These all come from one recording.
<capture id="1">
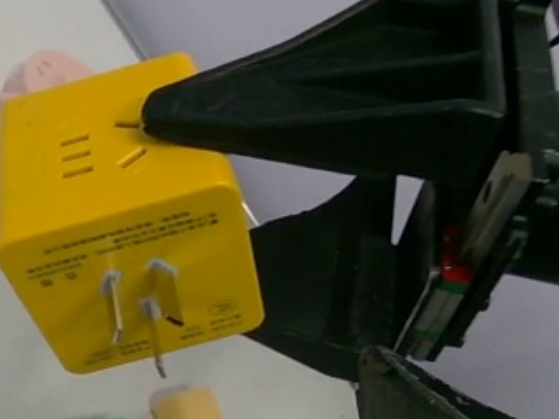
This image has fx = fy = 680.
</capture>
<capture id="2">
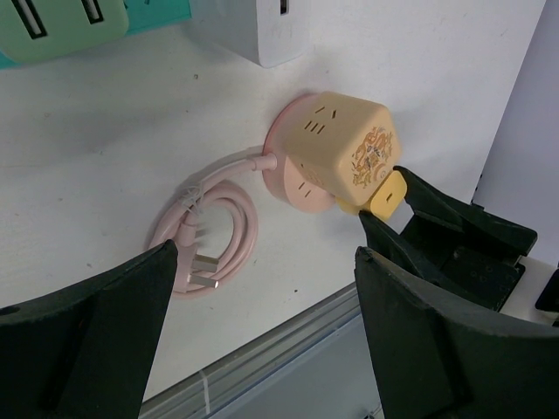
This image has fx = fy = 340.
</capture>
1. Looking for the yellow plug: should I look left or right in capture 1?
left
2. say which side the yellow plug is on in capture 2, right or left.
right
